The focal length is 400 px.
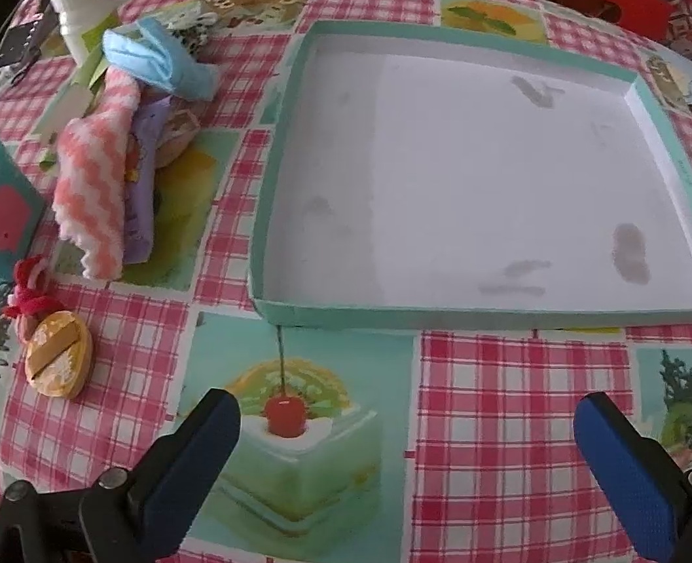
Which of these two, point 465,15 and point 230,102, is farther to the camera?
point 465,15

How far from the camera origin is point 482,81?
0.279m

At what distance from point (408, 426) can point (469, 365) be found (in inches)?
1.72

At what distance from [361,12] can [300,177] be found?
0.718ft

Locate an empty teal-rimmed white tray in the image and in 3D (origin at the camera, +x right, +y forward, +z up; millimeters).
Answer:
(482, 314), at (65, 185, -16)

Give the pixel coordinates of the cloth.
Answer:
[92, 180]

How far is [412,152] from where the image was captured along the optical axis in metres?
0.246

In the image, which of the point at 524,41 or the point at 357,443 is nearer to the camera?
the point at 357,443

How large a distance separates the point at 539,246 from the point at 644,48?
0.390 m

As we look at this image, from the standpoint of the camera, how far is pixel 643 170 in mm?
244

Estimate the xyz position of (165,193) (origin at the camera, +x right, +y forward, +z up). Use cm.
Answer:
(-12.0, 24.0, 5.6)

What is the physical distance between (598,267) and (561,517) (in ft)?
0.488

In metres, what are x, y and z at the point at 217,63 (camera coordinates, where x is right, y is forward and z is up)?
(-0.118, 0.299, 0.185)

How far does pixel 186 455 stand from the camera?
78 millimetres

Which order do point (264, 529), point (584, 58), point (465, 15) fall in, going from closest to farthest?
point (264, 529) < point (584, 58) < point (465, 15)

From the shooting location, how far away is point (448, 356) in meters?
0.194

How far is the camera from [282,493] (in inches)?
6.60

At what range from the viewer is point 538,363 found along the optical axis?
0.625 ft

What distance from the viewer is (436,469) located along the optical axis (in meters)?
0.170
